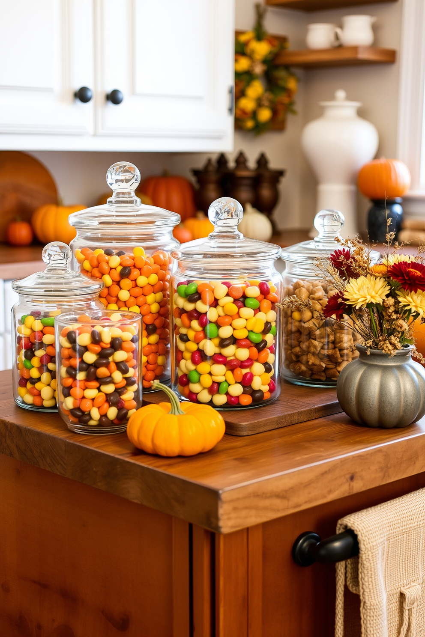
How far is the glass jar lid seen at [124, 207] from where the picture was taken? 5.2 feet
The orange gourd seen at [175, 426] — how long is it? 0.4 feet
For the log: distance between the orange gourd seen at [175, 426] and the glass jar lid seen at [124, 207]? 1.3 feet
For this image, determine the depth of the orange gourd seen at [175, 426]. 4.4 feet
